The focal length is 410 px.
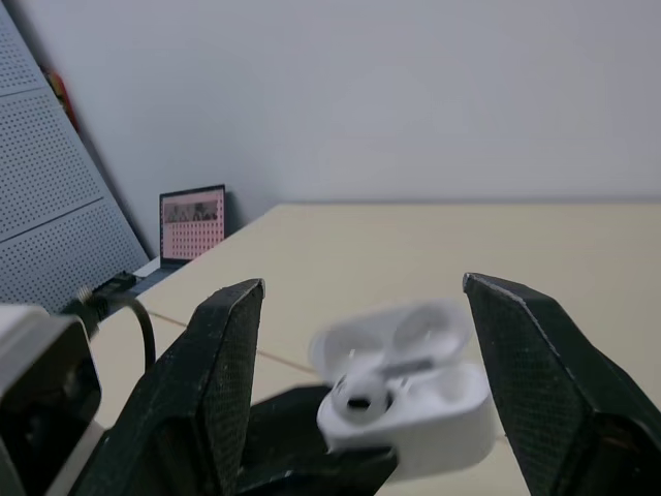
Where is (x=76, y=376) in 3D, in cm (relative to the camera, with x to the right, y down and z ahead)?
(-8.1, 4.0, 12.4)

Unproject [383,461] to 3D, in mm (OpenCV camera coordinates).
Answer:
(14, 58, 109)

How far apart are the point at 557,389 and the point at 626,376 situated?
0.41 inches

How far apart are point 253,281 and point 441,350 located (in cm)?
6.1

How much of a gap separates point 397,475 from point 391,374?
2.8 centimetres

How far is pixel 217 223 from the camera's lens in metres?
1.081

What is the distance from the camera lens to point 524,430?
0.074 metres

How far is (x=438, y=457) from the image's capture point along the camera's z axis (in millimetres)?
113

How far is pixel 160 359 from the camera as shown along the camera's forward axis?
6.5 centimetres

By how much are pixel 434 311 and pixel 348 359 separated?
0.031 metres

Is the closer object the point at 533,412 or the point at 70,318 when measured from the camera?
the point at 533,412

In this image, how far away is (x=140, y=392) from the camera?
0.200ft

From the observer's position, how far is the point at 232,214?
3.620ft

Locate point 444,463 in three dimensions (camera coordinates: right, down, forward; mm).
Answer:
(32, 62, 115)

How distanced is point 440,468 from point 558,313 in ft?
0.226

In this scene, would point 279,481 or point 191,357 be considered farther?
point 279,481

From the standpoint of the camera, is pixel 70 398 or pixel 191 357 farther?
pixel 70 398

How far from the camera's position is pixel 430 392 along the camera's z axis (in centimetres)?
11.5

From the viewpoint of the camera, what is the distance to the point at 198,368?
63mm

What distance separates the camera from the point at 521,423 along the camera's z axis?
7.5 centimetres

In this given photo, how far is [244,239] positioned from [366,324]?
0.706m
